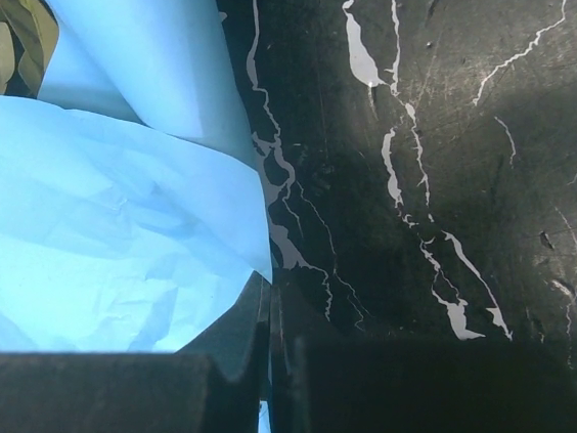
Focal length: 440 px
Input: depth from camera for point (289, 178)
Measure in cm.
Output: About 17.9 cm from the camera.
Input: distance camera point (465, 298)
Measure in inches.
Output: Somewhere near 6.2 in.
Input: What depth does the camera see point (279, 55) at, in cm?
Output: It's about 17.0 cm away.
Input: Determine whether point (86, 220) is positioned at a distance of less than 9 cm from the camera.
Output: no
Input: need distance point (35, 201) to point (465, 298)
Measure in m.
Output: I get 0.172 m.
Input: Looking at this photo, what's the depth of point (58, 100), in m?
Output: I'd say 0.181 m.
